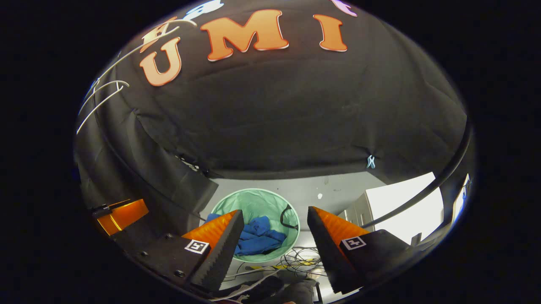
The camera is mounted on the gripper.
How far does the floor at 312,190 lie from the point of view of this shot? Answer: 114.7 cm
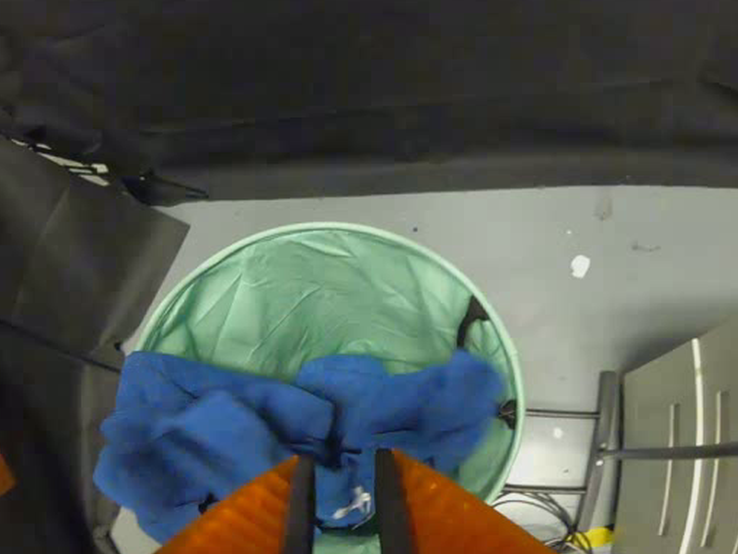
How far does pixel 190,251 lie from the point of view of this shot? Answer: 120.0 cm
